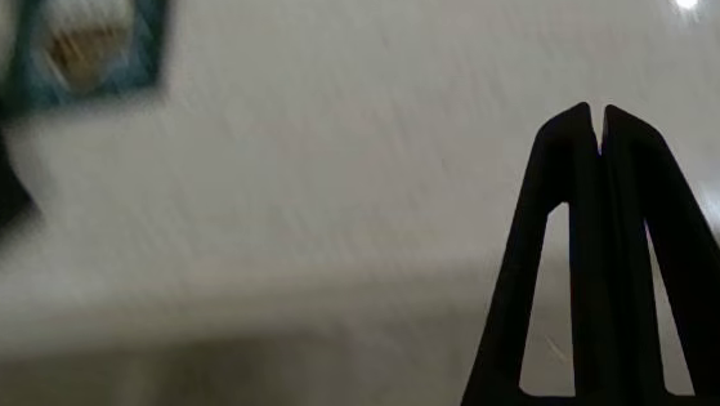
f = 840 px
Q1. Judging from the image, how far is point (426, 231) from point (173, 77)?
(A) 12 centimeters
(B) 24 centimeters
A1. (A) 12 centimeters

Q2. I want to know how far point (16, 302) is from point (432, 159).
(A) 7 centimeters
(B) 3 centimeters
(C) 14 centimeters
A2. (C) 14 centimeters

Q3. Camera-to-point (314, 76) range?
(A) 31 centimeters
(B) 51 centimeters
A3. (A) 31 centimeters

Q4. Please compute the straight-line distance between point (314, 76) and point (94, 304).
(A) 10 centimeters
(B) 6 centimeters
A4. (A) 10 centimeters

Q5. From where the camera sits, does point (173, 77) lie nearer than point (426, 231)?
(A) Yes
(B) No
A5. (B) No

